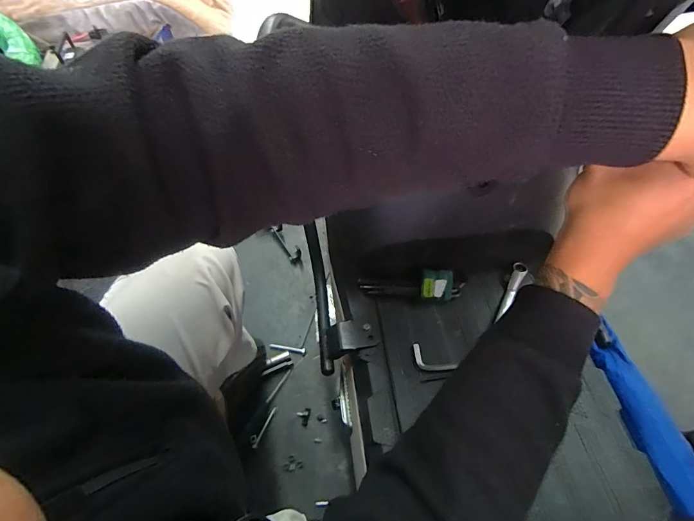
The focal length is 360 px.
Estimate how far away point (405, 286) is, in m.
0.599
